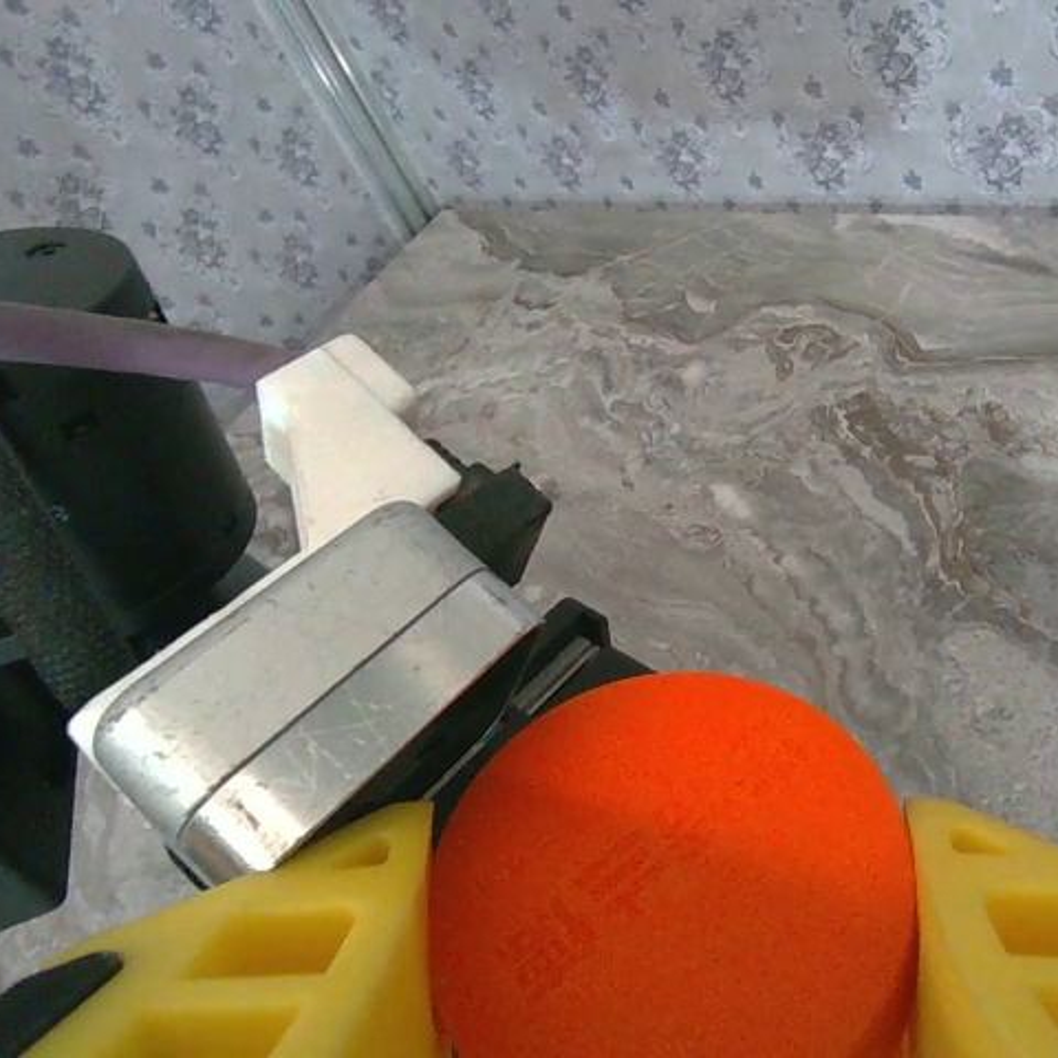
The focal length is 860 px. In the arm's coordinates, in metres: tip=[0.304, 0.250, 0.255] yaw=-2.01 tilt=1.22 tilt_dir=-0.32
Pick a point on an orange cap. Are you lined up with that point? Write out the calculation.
Orange cap: at (675, 871)
Spot straight below the gripper: (665, 855)
Offset right in the image ≈ 0.006 m
Offset up in the image ≈ -0.009 m
Image right, in the arm's axes = (cos(yaw), sin(yaw)) = (cos(-2.01), sin(-2.01)) = (-0.425, -0.905)
Image up, in the arm's axes = (-sin(yaw), cos(yaw)) = (0.905, -0.425)
Move = offset right × image right + offset up × image up = 0.006 × (-0.425, -0.905) + (-0.009) × (0.905, -0.425) = (-0.011, -0.002) m
Goal = tip + move = (0.304, 0.250) + (-0.011, -0.002) = (0.293, 0.248) m
Length of the move = √((-0.011)² + (-0.002)²) = 0.011 m
Lined up (within 0.02 m)? 0.011 < 0.02, so yes
